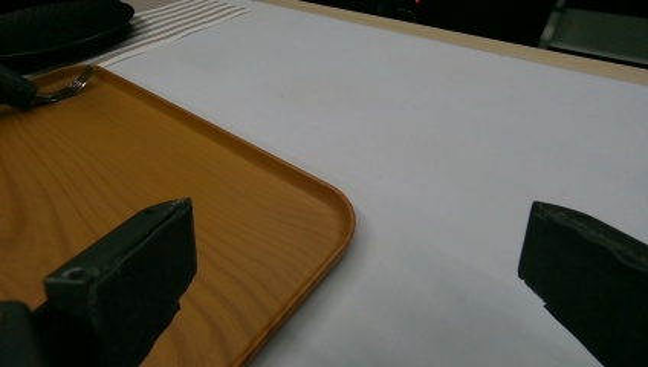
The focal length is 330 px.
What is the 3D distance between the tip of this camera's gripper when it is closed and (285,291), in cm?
8.6

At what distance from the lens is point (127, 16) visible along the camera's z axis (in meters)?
0.441

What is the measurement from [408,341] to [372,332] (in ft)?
0.058

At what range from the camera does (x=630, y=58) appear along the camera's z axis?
1231mm

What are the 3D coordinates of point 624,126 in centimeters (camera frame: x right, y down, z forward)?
(24.4, -4.6, 26.8)

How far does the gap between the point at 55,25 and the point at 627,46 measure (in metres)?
1.706

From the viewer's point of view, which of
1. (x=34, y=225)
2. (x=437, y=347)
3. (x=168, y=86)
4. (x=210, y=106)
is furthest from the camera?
(x=168, y=86)

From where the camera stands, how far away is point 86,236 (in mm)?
206

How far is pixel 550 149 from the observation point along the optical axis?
0.828 feet

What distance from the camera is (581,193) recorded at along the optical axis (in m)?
0.221

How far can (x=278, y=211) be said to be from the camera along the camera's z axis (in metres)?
0.215

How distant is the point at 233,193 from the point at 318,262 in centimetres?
8.2

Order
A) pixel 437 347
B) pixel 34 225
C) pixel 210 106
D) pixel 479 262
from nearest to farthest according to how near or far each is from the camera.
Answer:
pixel 437 347, pixel 479 262, pixel 34 225, pixel 210 106

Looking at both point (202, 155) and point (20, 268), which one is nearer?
point (20, 268)

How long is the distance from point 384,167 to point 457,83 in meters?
0.148

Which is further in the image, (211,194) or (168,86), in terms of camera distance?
(168,86)

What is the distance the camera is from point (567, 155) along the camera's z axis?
0.247m

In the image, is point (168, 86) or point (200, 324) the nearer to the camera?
point (200, 324)

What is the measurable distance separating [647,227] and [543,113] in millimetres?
121

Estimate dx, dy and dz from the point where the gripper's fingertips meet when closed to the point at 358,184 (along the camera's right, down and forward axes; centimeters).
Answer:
(1.6, -0.6, 12.3)

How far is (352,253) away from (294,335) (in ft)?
0.184

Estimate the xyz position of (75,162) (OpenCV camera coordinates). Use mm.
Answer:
(-193, -16, 257)

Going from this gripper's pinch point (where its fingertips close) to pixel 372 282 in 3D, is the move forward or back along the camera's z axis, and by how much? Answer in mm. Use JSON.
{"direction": "forward", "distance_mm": 68}

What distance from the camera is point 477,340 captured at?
0.157 metres

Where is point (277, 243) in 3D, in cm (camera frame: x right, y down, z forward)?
(-2.7, 3.6, 19.7)

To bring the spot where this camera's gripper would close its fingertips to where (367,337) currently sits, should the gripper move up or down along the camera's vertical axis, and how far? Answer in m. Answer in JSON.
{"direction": "down", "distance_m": 0.068}

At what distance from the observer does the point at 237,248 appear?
7.72 inches
